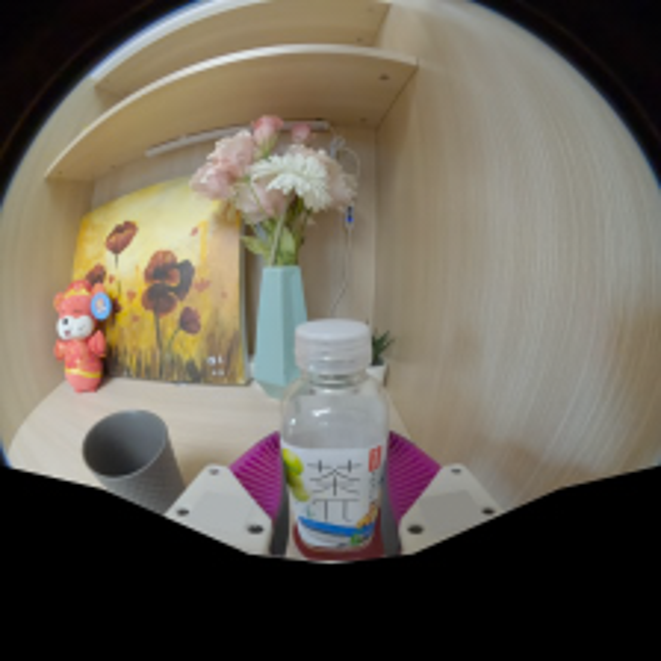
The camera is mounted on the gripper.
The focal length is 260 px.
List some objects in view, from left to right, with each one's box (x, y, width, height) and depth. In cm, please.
1. yellow poppy painting: [74, 177, 174, 207], 38.5 cm
2. pink and white flower: [192, 130, 62, 71], 25.0 cm
3. pink and white flower: [233, 180, 59, 44], 30.9 cm
4. pink and white flower: [251, 115, 32, 41], 24.8 cm
5. light blue vase: [254, 266, 53, 132], 33.9 cm
6. pink and white flower: [292, 124, 21, 21], 30.2 cm
7. pink and white flower: [319, 150, 38, 62], 33.6 cm
8. small potted plant: [366, 330, 29, 54], 39.6 cm

